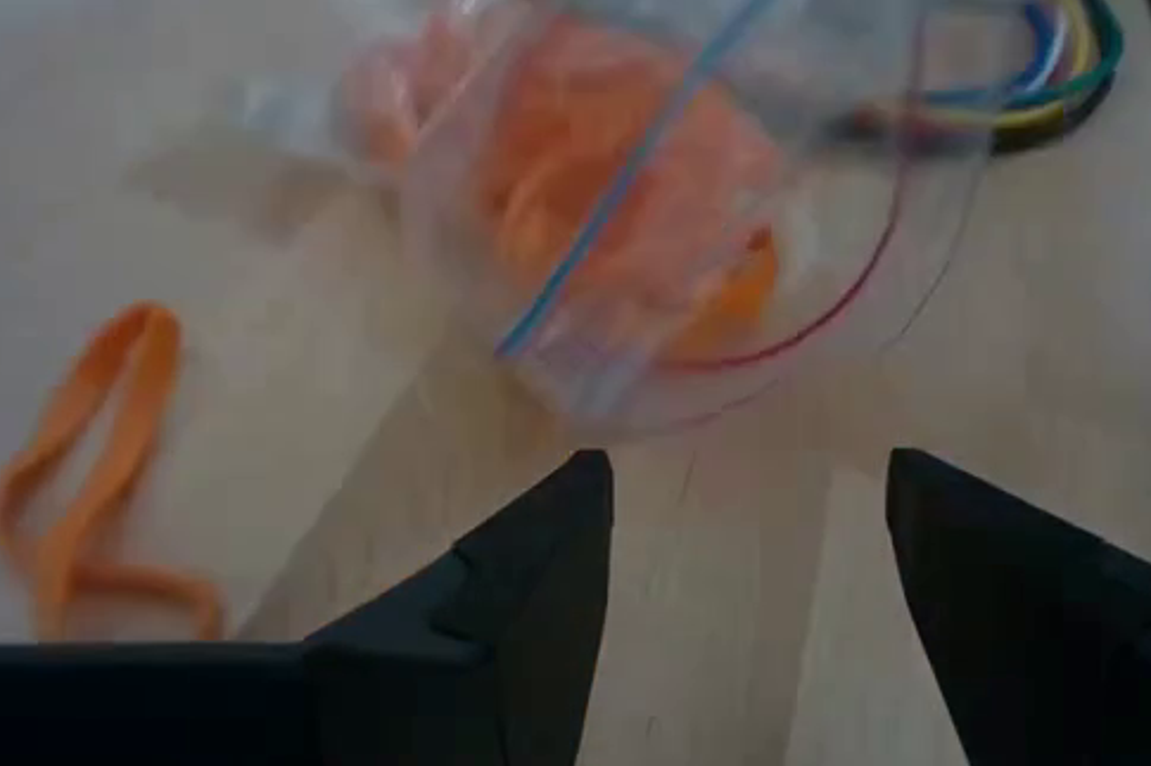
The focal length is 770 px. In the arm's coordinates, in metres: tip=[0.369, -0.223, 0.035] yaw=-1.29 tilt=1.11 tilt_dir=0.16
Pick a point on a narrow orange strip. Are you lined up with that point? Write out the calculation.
Narrow orange strip: pixel (138, 335)
Going straight down, the gripper lands at: (699, 594)
Gap right in the image ≈ -0.111 m
Gap up in the image ≈ 0.041 m
Image right, in the arm's axes = (cos(yaw), sin(yaw)) = (cos(-1.29), sin(-1.29)) = (0.277, -0.961)
Image up, in the arm's axes = (-sin(yaw), cos(yaw)) = (0.961, 0.277)
Move = gap right × image right + gap up × image up = -0.111 × (0.277, -0.961) + 0.041 × (0.961, 0.277) = (0.009, 0.118) m
Goal = tip + move = (0.369, -0.223) + (0.009, 0.118) = (0.378, -0.105) m
Length of the move = √(0.009² + 0.118²) = 0.118 m
Lined up (within 0.02 m)? 0.118 ≥ 0.02, so no
